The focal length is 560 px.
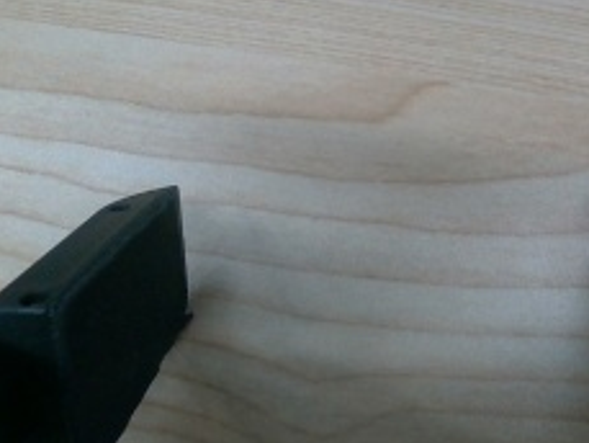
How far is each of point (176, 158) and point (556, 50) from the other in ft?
0.290

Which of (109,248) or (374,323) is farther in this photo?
(374,323)

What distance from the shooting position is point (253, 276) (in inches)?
4.17

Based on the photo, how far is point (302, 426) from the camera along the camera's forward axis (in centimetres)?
9.4

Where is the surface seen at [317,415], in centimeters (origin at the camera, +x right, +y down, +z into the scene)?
(0.4, 3.2, 9.4)

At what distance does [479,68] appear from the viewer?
121mm

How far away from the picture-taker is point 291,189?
113 mm

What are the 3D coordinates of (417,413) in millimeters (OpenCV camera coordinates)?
(21, 32, 93)

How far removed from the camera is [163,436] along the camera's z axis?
0.315ft

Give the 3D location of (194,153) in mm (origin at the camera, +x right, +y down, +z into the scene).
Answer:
(-20, -14, 119)

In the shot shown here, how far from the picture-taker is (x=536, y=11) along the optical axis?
12.6 cm

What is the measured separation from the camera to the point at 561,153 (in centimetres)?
11.0

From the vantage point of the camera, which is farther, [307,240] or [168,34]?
[168,34]

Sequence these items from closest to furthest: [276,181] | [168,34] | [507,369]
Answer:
[507,369]
[276,181]
[168,34]

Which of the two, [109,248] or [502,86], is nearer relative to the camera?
[109,248]

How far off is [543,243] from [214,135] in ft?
0.231

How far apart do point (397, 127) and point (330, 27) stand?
0.032 metres

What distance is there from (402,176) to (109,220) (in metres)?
0.057

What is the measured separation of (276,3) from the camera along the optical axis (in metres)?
0.135

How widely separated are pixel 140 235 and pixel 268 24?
0.245 feet

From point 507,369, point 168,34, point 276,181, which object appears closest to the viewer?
point 507,369

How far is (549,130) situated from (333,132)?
4.6cm

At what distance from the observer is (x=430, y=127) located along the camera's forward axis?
116 mm
